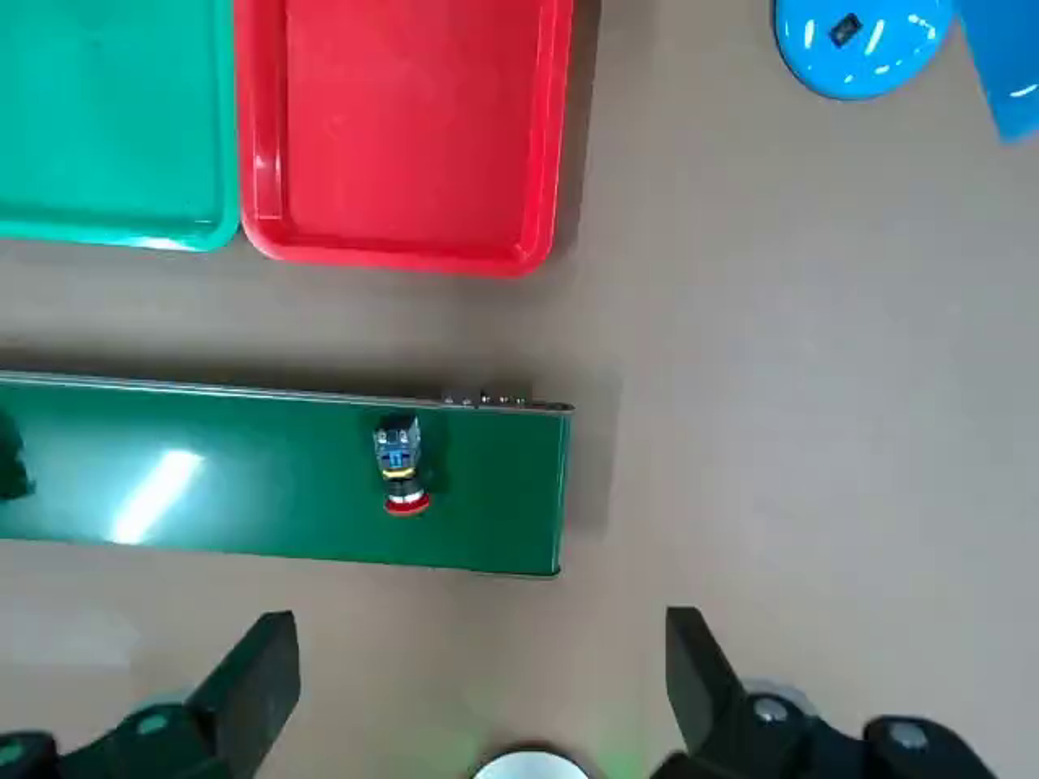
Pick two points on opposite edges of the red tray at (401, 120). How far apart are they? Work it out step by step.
Real span ≈ 26.1 cm
Opposite edges: (241, 137), (560, 137)
Span in the image = 560 - 241 = 319 px
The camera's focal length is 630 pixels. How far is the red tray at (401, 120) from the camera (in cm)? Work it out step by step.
Distance from the camera = focal length · real span / span in the image = 630 · 26.1 / 319 = 51.5 cm
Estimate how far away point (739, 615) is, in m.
0.653
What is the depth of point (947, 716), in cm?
68.3
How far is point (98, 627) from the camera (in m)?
0.668
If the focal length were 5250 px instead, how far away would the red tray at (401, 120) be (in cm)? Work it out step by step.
Distance from the camera = focal length · real span / span in the image = 5250 · 26.1 / 319 = 429.5 cm
